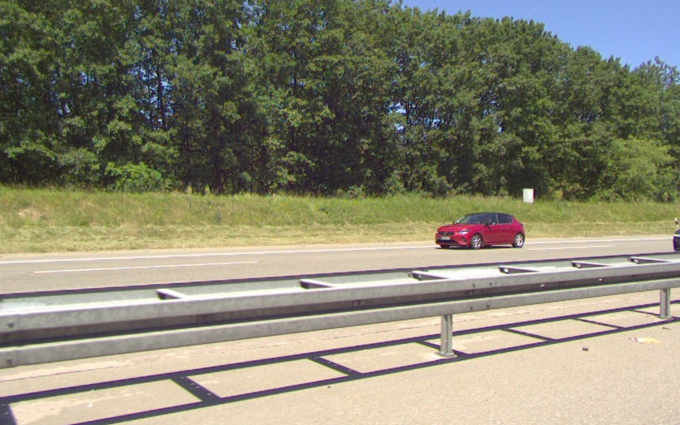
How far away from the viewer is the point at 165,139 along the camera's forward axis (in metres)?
39.8

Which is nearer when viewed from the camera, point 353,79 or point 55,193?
point 55,193

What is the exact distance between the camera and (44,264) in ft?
45.2

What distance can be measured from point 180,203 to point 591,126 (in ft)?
172

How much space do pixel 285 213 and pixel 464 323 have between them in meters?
22.5

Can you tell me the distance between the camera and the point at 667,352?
609cm

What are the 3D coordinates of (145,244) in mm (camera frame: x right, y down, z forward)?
(-7502, 1211, 21749)

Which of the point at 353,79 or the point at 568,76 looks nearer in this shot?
the point at 353,79

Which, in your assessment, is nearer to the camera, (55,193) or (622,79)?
(55,193)

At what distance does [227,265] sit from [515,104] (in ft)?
158

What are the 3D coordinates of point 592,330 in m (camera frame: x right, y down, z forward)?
(2.77, 1.25, 6.98)

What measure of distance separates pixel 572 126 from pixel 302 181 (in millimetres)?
30947

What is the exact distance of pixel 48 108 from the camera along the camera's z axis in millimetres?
34010

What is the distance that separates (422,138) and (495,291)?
4630 cm

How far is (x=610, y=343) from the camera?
250 inches

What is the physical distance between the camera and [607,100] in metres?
70.0

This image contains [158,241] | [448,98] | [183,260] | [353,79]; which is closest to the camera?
[183,260]

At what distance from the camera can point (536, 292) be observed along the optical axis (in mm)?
6005

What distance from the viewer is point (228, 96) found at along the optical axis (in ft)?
143

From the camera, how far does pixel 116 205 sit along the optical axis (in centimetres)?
2430

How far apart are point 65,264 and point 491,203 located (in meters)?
30.7

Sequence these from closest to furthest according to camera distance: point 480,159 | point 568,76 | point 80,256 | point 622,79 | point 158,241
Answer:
point 80,256 < point 158,241 < point 480,159 < point 568,76 < point 622,79

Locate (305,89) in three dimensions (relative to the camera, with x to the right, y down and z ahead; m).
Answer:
(-3.07, -10.17, 50.10)
